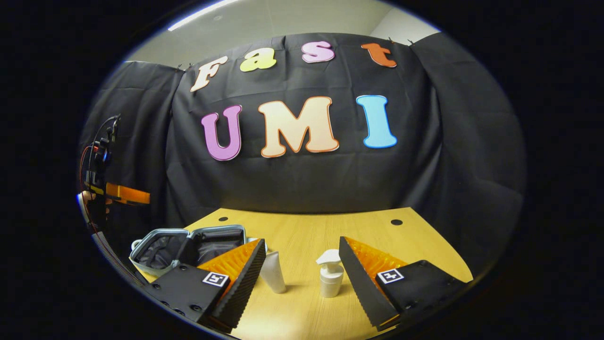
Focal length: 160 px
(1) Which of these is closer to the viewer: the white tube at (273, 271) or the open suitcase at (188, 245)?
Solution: the white tube
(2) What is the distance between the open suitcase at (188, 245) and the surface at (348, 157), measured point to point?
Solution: about 0.79 meters
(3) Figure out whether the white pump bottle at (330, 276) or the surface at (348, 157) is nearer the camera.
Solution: the white pump bottle at (330, 276)
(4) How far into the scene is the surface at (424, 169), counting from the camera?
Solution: about 0.64 meters
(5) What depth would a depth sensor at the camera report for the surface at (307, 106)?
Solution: about 0.69 meters
